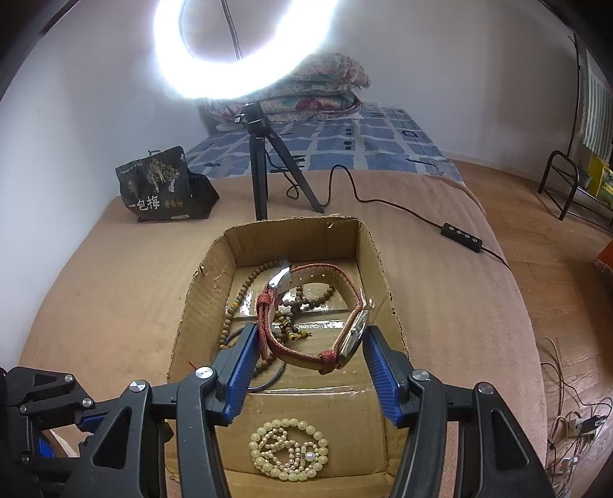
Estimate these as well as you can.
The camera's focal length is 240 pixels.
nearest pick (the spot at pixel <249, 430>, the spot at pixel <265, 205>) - the spot at pixel <249, 430>
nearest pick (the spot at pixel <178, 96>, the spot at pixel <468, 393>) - the spot at pixel <468, 393>
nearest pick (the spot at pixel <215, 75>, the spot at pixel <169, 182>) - the spot at pixel <215, 75>
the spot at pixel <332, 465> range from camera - 14 cm
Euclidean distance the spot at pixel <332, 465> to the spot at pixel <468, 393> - 14 cm
